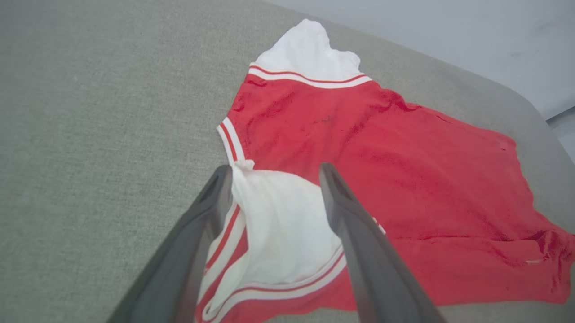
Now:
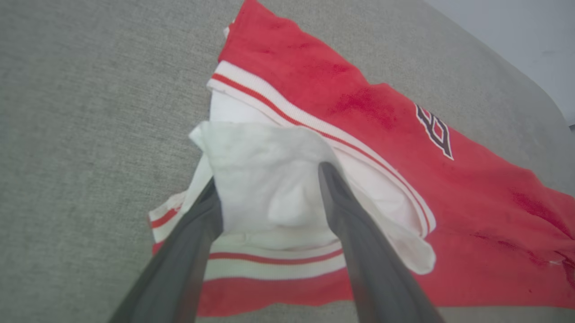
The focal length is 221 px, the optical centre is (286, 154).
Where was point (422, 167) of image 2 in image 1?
[385, 192]
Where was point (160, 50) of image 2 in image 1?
[172, 140]
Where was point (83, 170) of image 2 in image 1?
[130, 236]
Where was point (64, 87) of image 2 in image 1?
[111, 180]
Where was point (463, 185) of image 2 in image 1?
[426, 201]
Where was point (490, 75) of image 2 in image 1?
[446, 97]
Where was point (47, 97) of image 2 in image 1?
[100, 188]
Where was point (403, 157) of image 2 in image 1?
[366, 187]
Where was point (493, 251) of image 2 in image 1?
[463, 255]
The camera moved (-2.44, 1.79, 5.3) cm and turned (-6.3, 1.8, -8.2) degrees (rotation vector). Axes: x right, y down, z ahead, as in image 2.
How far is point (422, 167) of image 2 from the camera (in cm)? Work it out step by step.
Same point in image 1: (385, 192)
Lens distortion: small
With the camera's turn undone = (385, 192) rotated by (6.3, -1.8, 8.2) degrees = (371, 180)
Disparity in x = 371 - 422 = -51 px
Pixels from centre = 371 - 286 = 85 px
Depth = (focal length * move right - pixels from centre * move ahead) / disparity = (221 * (-2.44) - 85 * 5.3) / (-51) = (-539.24 - 450.5) / (-51) = -989.74 / (-51) = 19.4 cm
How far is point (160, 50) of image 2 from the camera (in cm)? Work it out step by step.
Same point in image 1: (172, 140)
Lens distortion: small
With the camera's turn undone = (172, 140) rotated by (6.3, -1.8, 8.2) degrees = (166, 98)
Disparity in y = 98 - 50 = 48 px
Pixels from centre = 98 - 154 = -56 px
Depth = (focal length * move down - pixels from centre * move ahead) / disparity = (221 * 1.79 - (-56) * 5.3) / 48 = (395.59 - (-296.8)) / 48 = 692.39 / 48 = 14.4 cm
